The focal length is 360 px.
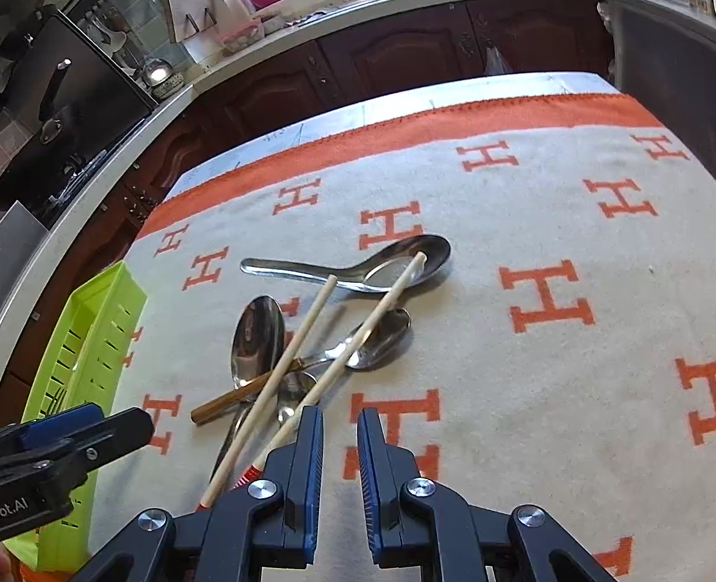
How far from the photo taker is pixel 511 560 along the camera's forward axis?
57 mm

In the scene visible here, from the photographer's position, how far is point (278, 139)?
46.3 centimetres

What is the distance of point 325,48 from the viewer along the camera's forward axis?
724 mm

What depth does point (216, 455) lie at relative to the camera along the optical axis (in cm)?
18.3

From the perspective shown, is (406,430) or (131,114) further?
(131,114)

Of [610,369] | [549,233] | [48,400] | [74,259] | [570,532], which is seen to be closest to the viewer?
[570,532]

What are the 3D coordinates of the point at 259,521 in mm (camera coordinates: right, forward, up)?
(-22, 66, -52)

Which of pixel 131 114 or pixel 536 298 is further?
pixel 131 114

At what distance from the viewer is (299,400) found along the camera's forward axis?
180 mm

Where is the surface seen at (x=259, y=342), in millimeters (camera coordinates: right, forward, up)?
(-57, 202, -29)

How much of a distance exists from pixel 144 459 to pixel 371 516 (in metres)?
0.21

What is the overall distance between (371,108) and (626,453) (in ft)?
1.46

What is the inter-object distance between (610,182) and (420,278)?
171 mm

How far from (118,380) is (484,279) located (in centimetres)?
30.6

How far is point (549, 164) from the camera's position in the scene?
0.794ft

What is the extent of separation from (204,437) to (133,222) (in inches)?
22.23

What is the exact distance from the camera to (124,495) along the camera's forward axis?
18.3 cm

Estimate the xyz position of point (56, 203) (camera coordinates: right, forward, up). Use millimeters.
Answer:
(-573, 496, 192)

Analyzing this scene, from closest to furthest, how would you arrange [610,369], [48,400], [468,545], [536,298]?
[468,545]
[610,369]
[536,298]
[48,400]

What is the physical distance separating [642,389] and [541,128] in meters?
0.25

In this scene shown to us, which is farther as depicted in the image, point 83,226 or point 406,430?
point 83,226

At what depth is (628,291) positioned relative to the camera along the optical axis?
6.23 inches

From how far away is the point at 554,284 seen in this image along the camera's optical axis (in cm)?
17.9
